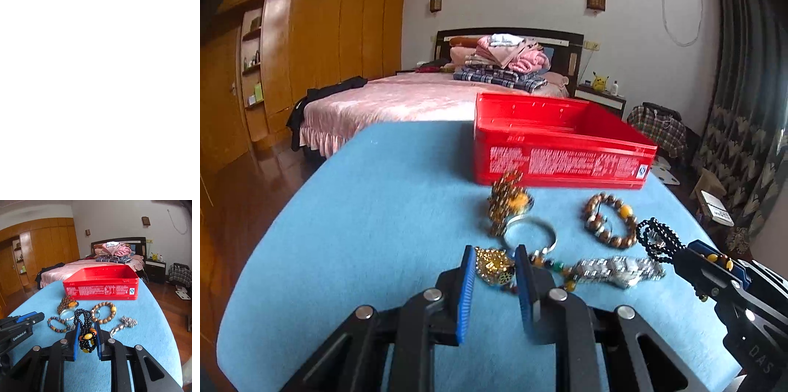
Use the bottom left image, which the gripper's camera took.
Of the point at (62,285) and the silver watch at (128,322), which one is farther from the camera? point at (62,285)
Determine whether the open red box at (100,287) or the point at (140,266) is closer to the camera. open red box at (100,287)
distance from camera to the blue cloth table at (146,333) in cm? 15.2
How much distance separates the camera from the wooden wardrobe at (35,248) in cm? 231.0
